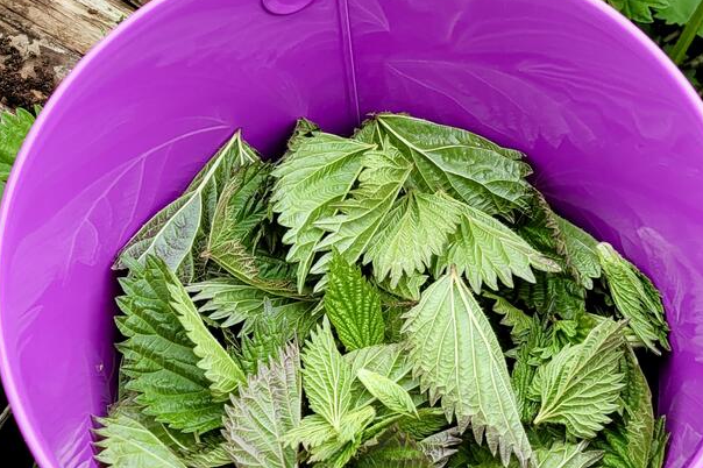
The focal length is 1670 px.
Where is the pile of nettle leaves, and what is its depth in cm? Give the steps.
Pixel: (377, 375)
Edges: (121, 347), (650, 403)
Size in the image = √((650 − 121)² + (403 − 347)²) = 532 px
Physical size ≈ 17.7 cm
Depth = focal length × physical size / size in the image = 1670 × 17.7 / 532 = 55.6 cm
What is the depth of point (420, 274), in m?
0.579
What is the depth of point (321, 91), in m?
0.627
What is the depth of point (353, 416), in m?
0.528
